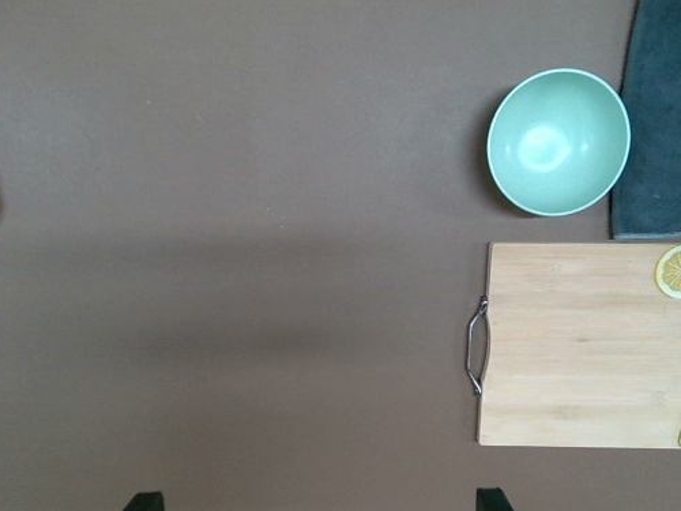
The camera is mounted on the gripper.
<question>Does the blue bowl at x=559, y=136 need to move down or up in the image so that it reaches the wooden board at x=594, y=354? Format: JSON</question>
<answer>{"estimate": "down"}</answer>
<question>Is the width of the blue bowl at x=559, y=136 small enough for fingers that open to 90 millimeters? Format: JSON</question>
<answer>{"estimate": false}</answer>
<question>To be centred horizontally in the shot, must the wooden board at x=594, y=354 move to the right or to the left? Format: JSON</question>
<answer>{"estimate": "left"}</answer>
